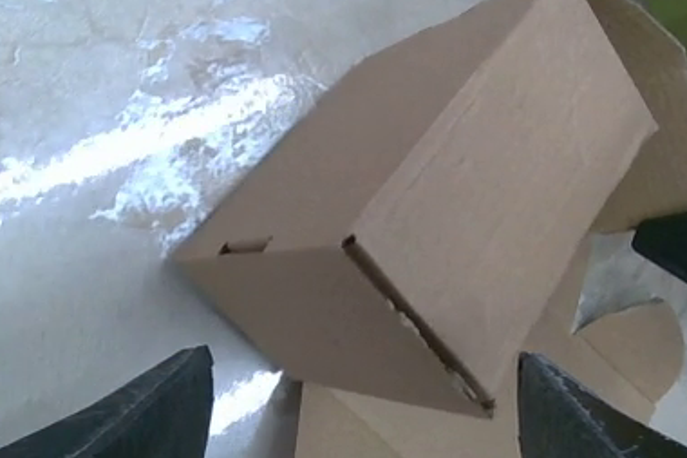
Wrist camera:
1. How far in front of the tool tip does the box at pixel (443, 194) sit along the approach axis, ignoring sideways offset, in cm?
3.8cm
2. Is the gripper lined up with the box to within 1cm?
no
